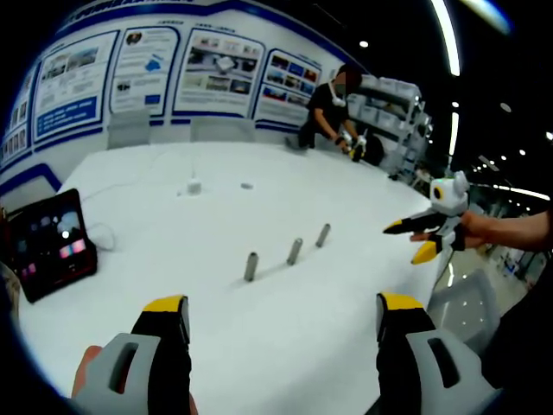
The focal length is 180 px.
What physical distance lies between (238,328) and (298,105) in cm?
278.0

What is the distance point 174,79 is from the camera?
128.5cm

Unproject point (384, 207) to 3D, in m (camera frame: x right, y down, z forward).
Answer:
(0.469, -0.021, 0.727)

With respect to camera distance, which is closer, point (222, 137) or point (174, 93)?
point (222, 137)

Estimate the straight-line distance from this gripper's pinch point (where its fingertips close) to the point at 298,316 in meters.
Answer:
0.162

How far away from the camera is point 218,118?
936mm

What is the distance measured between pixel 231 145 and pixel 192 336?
95.7cm

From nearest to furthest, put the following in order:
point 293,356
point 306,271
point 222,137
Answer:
point 293,356 → point 306,271 → point 222,137

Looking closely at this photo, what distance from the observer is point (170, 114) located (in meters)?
1.516

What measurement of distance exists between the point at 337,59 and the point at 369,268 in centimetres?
325.3

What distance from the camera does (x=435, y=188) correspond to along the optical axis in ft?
0.794

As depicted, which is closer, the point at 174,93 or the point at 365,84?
the point at 174,93

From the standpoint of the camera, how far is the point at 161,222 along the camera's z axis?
331 millimetres

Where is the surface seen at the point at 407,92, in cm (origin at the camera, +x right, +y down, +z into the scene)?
(169.7, -158.7, 159.0)

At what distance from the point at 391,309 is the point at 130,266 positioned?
345 millimetres

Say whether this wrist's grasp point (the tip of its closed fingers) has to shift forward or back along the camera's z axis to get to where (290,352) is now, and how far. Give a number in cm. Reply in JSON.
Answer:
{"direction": "forward", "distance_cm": 7.5}

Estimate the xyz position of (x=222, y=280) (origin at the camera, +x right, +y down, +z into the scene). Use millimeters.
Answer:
(-90, 109, 267)

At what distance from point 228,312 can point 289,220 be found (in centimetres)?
28.4

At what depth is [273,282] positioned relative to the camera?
0.290 m

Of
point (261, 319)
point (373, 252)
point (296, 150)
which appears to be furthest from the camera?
point (296, 150)

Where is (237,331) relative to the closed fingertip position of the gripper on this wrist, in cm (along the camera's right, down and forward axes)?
(-5.9, 10.0, 8.6)

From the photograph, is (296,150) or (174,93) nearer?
(296,150)

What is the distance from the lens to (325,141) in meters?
1.571

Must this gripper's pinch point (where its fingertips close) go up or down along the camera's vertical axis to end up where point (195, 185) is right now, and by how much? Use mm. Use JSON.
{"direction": "up", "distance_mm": 126}

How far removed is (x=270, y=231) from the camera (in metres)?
0.406

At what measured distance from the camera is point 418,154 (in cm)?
258.4

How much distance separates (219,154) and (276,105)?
183.5cm
